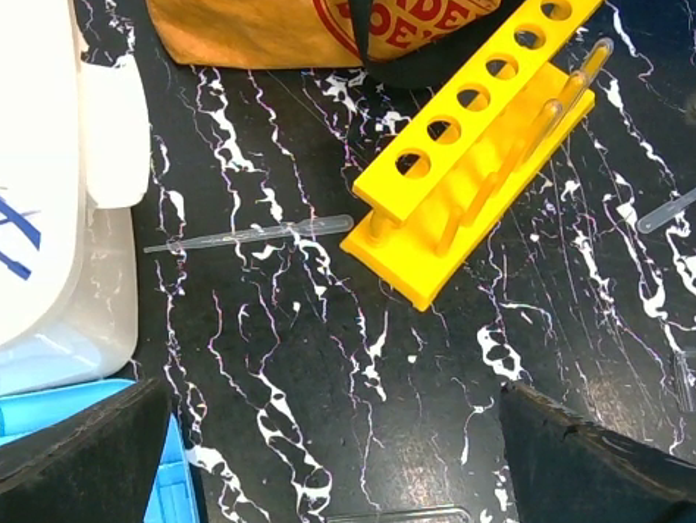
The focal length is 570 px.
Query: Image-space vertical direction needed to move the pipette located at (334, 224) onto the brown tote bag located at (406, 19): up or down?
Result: Up
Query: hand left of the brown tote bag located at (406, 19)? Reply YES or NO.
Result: YES
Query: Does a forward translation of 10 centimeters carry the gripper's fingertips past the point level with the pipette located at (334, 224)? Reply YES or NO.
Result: NO
